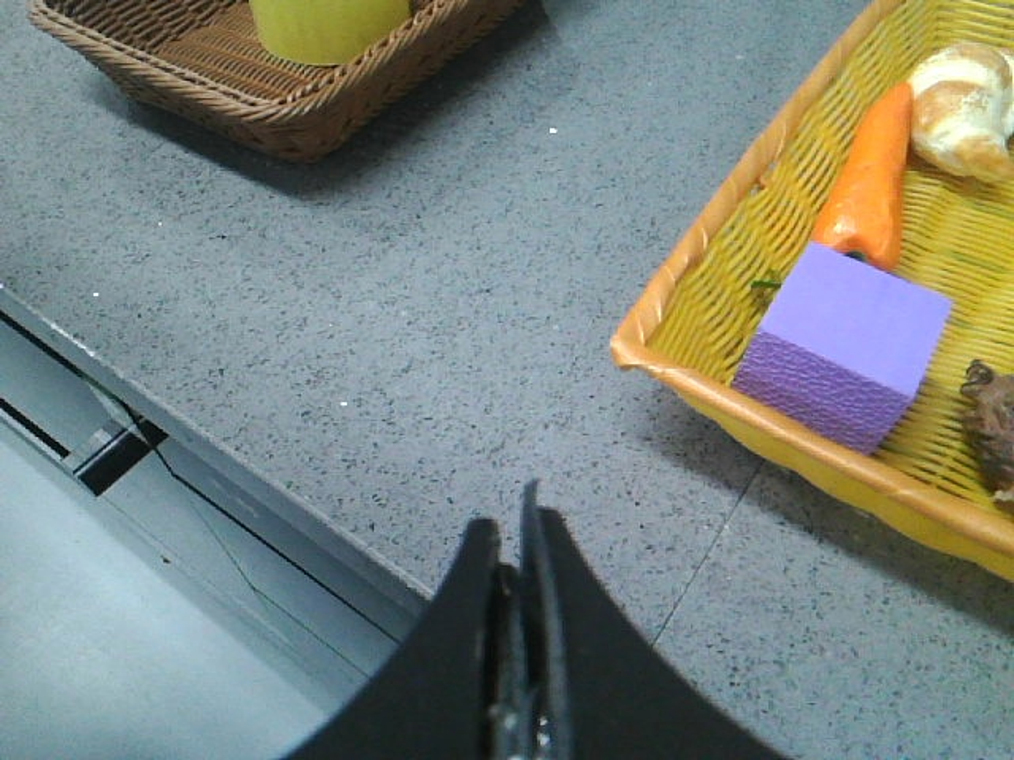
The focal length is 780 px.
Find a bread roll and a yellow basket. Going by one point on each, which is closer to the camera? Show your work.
Bread roll: pixel (962, 110), depth ≈ 41.6 cm
Yellow basket: pixel (688, 331), depth ≈ 33.2 cm
Compare the depths: 33.2 < 41.6
Answer: yellow basket
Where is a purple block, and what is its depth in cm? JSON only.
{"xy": [846, 339], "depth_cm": 29.7}
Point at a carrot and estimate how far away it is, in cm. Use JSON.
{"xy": [861, 214], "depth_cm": 37.8}
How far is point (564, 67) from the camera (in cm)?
55.2
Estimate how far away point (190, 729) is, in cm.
106.5
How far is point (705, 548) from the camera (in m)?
0.322
